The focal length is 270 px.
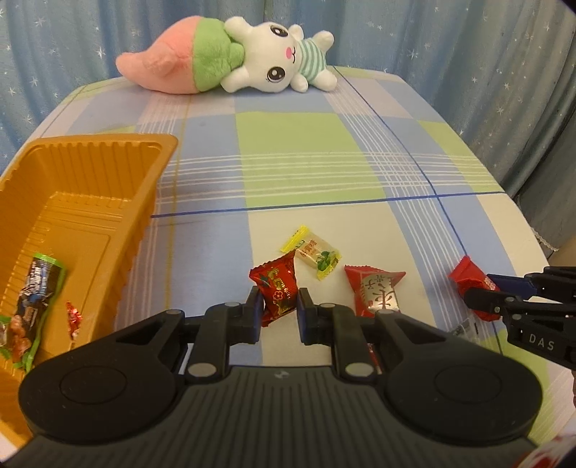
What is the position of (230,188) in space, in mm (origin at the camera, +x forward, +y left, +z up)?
(265, 51, 39)

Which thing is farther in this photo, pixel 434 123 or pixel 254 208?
pixel 434 123

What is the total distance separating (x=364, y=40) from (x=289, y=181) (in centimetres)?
50.1

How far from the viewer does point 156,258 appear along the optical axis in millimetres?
213

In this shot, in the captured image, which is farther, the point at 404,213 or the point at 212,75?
the point at 212,75

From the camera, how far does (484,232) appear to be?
0.838 ft

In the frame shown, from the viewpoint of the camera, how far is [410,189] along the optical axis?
0.932ft

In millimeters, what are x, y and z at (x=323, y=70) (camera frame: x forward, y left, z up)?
(398, -71, 270)

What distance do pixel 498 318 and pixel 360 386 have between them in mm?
199

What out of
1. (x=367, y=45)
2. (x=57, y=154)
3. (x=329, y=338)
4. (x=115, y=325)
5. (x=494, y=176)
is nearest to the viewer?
(x=329, y=338)

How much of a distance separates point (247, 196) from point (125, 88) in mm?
401

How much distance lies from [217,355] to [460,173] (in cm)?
38.8

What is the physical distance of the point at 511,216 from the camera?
275mm

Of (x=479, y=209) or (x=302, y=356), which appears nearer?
(x=302, y=356)

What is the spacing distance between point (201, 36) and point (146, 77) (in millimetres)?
118

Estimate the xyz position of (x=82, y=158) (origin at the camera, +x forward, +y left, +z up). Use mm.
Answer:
(213, 203, 72)

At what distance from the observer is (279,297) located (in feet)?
0.469

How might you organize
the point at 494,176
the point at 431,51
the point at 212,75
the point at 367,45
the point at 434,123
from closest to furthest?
the point at 212,75
the point at 434,123
the point at 367,45
the point at 431,51
the point at 494,176

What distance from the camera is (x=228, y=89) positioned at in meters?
0.372

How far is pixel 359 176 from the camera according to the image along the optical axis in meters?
0.288

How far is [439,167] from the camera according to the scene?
318 mm

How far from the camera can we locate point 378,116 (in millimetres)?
379

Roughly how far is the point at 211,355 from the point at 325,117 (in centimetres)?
36.1
